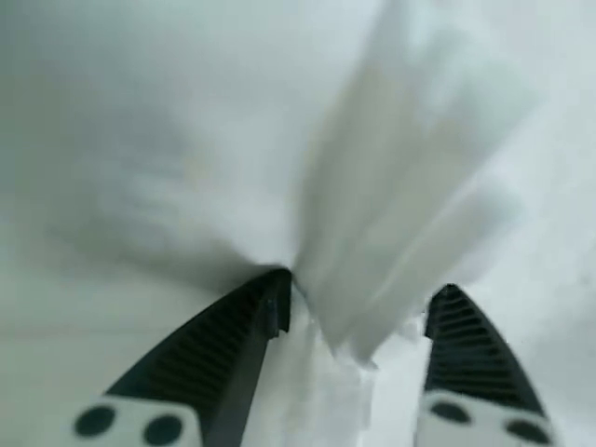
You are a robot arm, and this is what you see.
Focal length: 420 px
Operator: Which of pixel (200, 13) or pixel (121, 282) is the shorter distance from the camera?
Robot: pixel (200, 13)
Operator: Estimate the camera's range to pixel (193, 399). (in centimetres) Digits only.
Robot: 8.3
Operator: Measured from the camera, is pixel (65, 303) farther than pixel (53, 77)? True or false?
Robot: True
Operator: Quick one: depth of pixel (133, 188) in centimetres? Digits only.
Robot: 10.9
